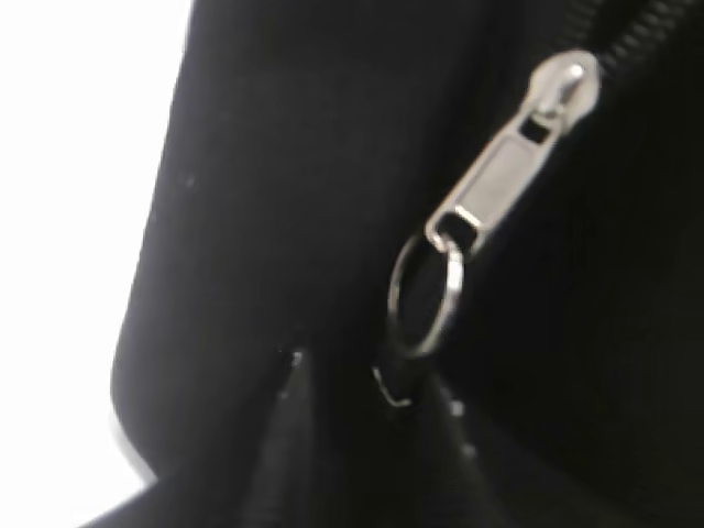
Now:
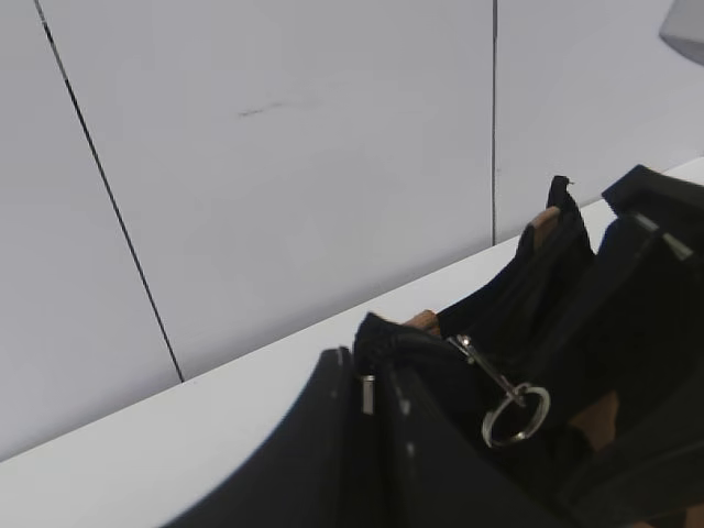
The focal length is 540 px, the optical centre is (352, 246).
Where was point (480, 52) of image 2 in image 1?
out of view
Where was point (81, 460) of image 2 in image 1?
out of view
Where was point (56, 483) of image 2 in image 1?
out of view
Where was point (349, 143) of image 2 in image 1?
out of view
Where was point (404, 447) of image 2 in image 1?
on the gripper
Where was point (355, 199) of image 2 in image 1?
out of view
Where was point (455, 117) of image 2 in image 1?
out of view
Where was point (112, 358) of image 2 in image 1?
out of view
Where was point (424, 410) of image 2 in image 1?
on the gripper
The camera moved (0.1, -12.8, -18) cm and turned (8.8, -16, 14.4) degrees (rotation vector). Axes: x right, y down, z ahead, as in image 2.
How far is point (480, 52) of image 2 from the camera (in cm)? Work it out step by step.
In image 1: out of view, so can't triangulate
Estimated depth ≈ 52.8 cm
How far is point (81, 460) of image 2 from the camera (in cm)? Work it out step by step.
In image 1: out of view, so can't triangulate
Estimated depth ≈ 45.0 cm
